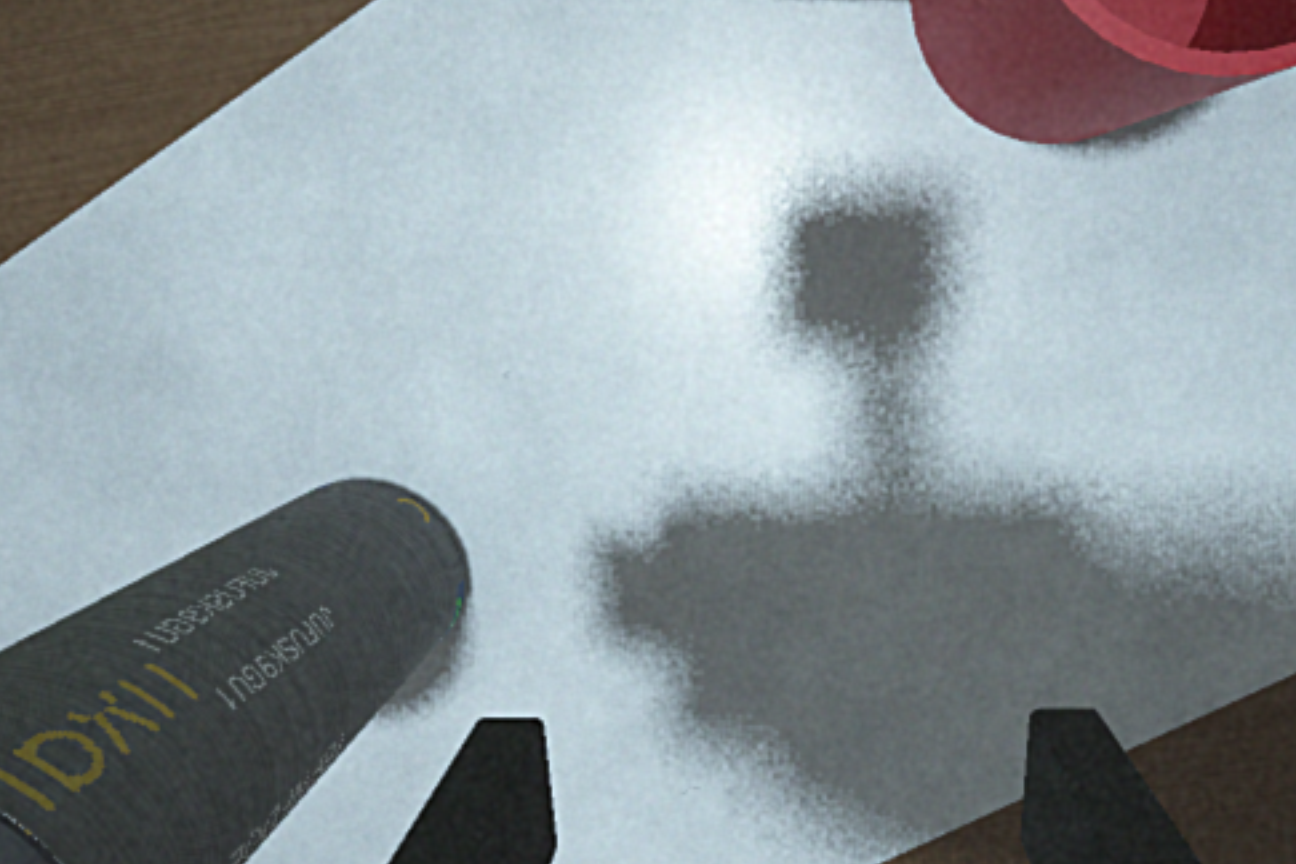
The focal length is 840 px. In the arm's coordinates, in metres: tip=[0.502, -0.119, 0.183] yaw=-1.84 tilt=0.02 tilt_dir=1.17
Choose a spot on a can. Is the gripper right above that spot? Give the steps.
Can: at (150, 764)
Where the gripper would land: (789, 503)
Offset right in the picture ~ -0.092 m
Offset up in the picture ~ -0.002 m
Picture right, in the arm's axes = (cos(yaw), sin(yaw)) = (cos(-1.84), sin(-1.84)) = (-0.266, -0.964)
Picture up, in the arm's axes = (-sin(yaw), cos(yaw)) = (0.964, -0.266)
Move = offset right * picture right + offset up * picture up = -0.092 * (-0.266, -0.964) + (-0.002) * (0.964, -0.266) = (0.023, 0.089) m
Target = tip + move = (0.502, -0.119) + (0.023, 0.089) = (0.525, -0.030) m
Distance to move = sqrt(0.023**2 + 0.089**2) = 0.092 m
Lined up (within 0.02 m)? 0.092 >= 0.02, so no
